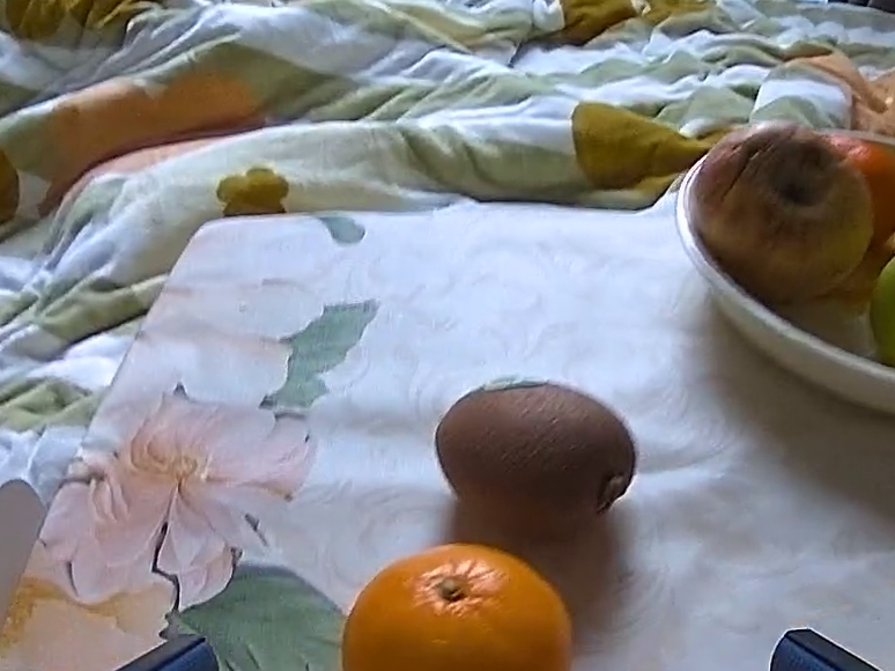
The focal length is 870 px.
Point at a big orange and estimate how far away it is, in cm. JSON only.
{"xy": [457, 636], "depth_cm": 19.5}
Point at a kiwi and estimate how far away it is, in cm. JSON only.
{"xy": [534, 458], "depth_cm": 24.6}
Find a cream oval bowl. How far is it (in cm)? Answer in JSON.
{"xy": [842, 360], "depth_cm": 27.0}
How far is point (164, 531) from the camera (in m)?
0.274
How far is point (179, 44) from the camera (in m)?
0.826
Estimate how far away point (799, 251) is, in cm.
29.6
